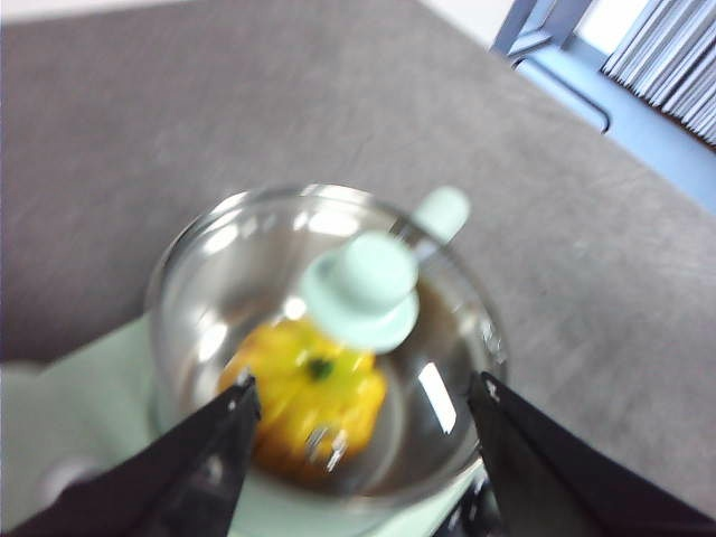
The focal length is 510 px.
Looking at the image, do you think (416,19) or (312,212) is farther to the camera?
(416,19)

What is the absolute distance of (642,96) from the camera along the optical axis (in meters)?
2.94

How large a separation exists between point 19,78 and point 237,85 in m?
0.19

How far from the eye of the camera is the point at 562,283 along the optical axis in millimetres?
511

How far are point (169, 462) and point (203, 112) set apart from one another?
459mm

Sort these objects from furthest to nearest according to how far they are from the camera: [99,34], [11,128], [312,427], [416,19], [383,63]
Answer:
[416,19] → [383,63] → [99,34] → [11,128] → [312,427]

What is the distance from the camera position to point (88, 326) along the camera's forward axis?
1.076ft

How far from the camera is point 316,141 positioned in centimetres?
51.9

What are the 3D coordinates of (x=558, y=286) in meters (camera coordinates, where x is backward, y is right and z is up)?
(-0.507, 0.191, -0.018)

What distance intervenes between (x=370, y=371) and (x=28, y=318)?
22.2 centimetres

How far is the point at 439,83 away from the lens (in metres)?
0.68

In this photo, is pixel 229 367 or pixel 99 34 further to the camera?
pixel 99 34

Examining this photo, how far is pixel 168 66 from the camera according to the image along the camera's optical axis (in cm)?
51.1

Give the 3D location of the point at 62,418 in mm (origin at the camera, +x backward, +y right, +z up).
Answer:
(-223, -133, -65)

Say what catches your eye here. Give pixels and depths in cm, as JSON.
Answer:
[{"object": "lid", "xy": [359, 289], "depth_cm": 18.8}, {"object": "pumpkin", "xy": [308, 396], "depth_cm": 23.7}]

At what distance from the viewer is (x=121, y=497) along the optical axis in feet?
0.24

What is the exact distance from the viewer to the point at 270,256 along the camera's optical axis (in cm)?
25.7

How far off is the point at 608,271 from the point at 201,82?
467 mm
